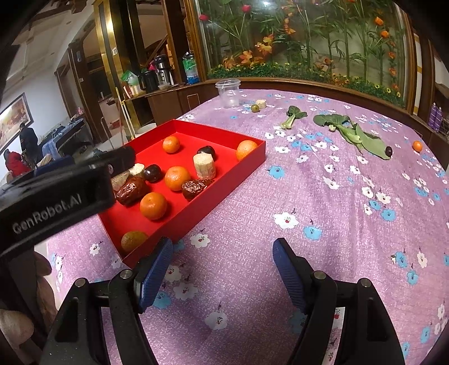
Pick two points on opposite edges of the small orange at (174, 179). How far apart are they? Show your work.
Real size ≈ 3.3 cm
Edge pixels: (168, 187), (185, 167)
Size in pixels = sqrt((185 - 168)^2 + (187 - 167)^2) = 26 px
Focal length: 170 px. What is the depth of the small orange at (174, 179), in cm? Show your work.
Depth = focal length * real size / size in pixels = 170 * 3.3 / 26 = 21.6 cm
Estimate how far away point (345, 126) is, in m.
0.306
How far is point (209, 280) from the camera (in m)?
0.141
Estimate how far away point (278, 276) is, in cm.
13.4
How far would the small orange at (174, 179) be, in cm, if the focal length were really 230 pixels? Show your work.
Depth = focal length * real size / size in pixels = 230 * 3.3 / 26 = 29.2 cm
